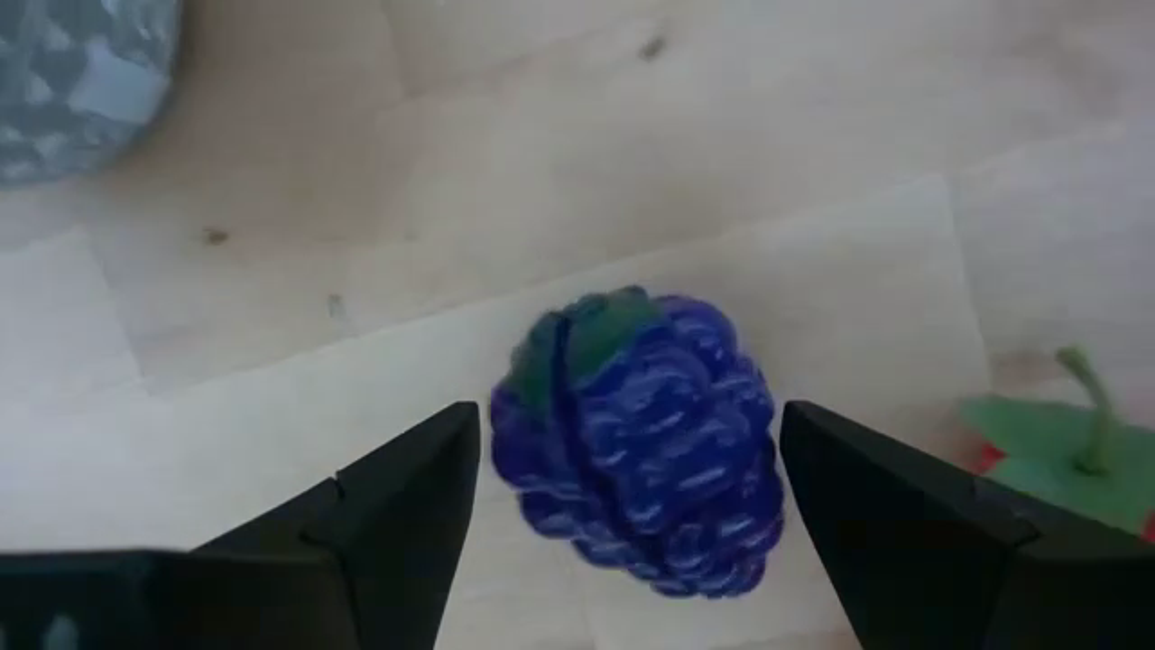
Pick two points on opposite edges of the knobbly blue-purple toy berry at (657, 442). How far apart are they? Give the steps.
True size ≈ 4.7 cm
Endpoints: (491, 450), (770, 438)
Size in pixels = sqrt((770 - 491)^2 + (450 - 438)^2) = 279 px
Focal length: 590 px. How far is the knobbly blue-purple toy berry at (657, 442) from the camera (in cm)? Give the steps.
Depth = focal length * true size / size in pixels = 590 * 4.7 / 279 = 9.9 cm
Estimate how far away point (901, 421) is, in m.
0.122
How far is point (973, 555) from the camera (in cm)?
6.2
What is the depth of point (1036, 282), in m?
0.113
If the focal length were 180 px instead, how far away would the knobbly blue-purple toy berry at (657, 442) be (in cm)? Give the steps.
Depth = focal length * true size / size in pixels = 180 * 4.7 / 279 = 3.0 cm
